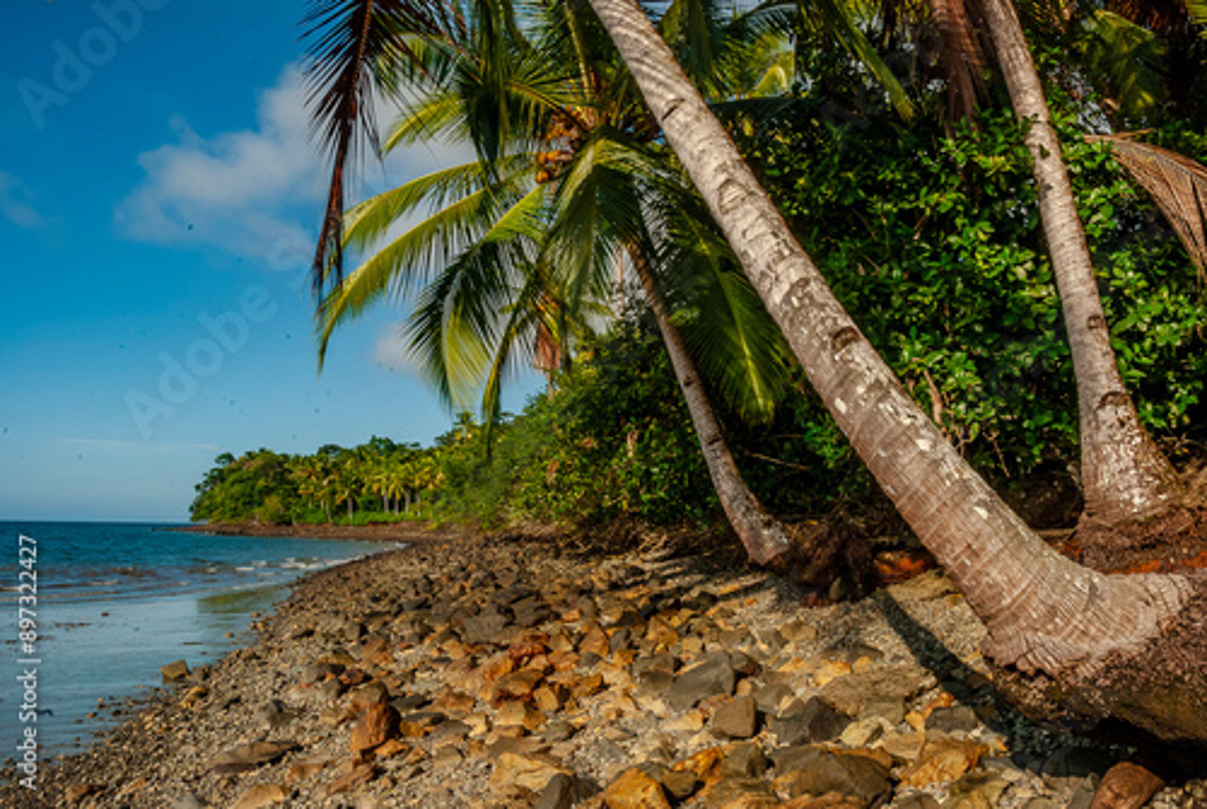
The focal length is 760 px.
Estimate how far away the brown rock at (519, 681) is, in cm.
542.2
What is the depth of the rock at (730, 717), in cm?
415.6
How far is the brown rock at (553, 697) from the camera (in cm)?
510.9
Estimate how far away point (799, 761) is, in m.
3.572
